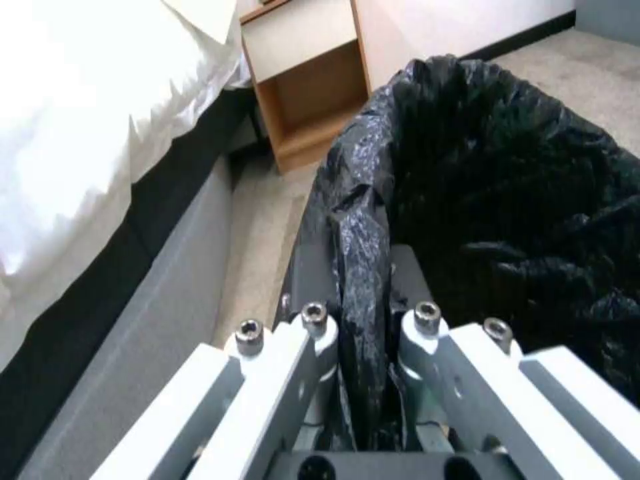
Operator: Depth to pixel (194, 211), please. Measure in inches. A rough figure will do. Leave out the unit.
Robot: 31
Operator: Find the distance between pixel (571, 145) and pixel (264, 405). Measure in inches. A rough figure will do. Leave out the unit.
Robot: 8
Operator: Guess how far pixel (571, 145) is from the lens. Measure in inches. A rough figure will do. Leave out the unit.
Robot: 7
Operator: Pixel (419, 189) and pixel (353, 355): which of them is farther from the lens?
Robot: pixel (419, 189)
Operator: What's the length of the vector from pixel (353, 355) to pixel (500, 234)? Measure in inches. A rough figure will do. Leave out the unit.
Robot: 6
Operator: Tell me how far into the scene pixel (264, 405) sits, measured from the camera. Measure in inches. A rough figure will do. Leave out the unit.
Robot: 3
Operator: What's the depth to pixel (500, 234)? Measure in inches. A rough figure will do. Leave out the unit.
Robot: 8
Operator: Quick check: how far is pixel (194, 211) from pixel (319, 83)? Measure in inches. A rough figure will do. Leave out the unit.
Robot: 32
